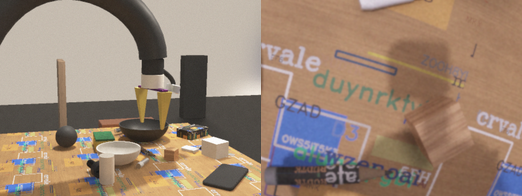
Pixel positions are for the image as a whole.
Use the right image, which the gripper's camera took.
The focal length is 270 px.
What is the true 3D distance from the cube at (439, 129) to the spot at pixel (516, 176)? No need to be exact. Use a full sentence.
The actual distance between the cube at (439, 129) and the spot at pixel (516, 176) is close to 11 cm.
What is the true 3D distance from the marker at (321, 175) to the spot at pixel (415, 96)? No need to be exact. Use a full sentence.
The actual distance between the marker at (321, 175) and the spot at pixel (415, 96) is close to 8 cm.
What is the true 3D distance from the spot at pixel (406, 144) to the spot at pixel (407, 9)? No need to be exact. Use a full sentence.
The actual distance between the spot at pixel (406, 144) and the spot at pixel (407, 9) is close to 9 cm.
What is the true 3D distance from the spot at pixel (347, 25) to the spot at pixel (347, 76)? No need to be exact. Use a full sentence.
The actual distance between the spot at pixel (347, 25) and the spot at pixel (347, 76) is close to 3 cm.
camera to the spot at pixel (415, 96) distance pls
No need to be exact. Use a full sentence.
From the lens, the spot at pixel (415, 96) is about 18 cm away.
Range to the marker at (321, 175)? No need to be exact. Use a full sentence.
The marker at (321, 175) is at a depth of 16 cm.
